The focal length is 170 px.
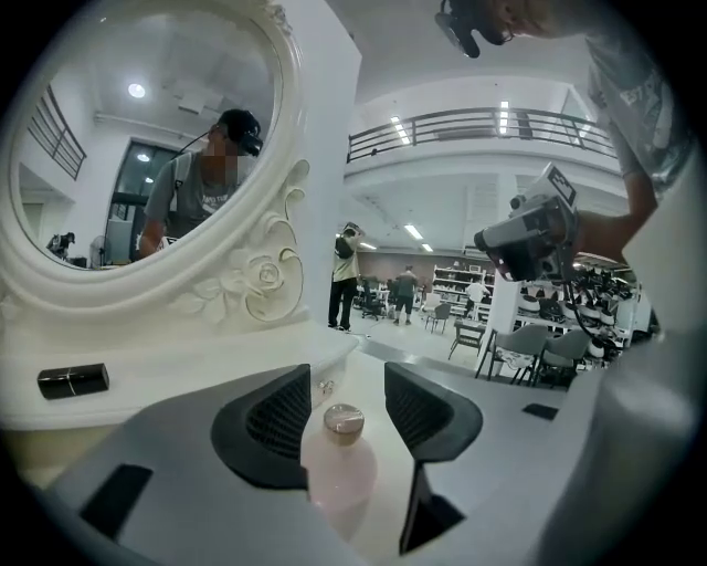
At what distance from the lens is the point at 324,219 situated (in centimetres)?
39.7

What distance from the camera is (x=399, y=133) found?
7.151ft

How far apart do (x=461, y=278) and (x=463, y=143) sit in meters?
3.534

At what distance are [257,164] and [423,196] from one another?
312.2 centimetres

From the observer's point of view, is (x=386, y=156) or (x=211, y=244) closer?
(x=211, y=244)

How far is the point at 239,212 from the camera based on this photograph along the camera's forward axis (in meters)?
0.200

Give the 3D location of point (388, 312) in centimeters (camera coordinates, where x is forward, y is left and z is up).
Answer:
(468.9, -107.9, -83.5)

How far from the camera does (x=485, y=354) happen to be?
1.273m

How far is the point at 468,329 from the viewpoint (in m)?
2.351

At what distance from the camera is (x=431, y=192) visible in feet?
8.048

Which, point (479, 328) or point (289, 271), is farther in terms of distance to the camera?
point (479, 328)

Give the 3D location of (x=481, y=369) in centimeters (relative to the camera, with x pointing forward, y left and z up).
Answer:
(144.2, -143.8, -95.6)

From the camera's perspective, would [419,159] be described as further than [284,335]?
Yes

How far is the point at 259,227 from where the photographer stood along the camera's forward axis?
0.232 m

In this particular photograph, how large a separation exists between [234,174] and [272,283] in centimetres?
18.9

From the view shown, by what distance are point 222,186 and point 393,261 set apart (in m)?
4.804

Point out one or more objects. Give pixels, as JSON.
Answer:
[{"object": "small container", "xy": [341, 453]}, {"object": "round silver cap", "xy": [341, 418]}, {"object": "black tube", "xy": [73, 381]}, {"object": "mirror", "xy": [144, 132]}]

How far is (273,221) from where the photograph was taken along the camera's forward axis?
0.249m
